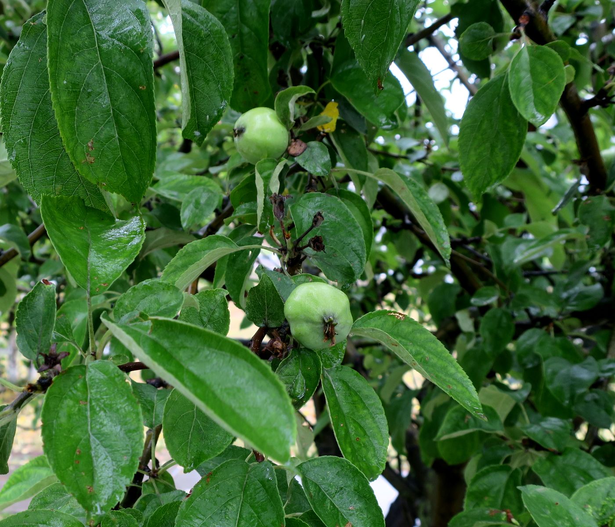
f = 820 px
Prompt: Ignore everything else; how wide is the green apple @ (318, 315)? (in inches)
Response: Around 1.3 in across.

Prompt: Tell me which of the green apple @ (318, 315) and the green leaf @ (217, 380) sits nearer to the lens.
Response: The green leaf.

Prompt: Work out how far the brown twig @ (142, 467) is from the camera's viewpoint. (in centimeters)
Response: It's 47.6 cm away.

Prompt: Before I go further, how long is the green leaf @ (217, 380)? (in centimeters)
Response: I'd say 8.4 cm.

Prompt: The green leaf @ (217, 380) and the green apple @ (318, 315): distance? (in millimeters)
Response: Around 85 mm, point to point.

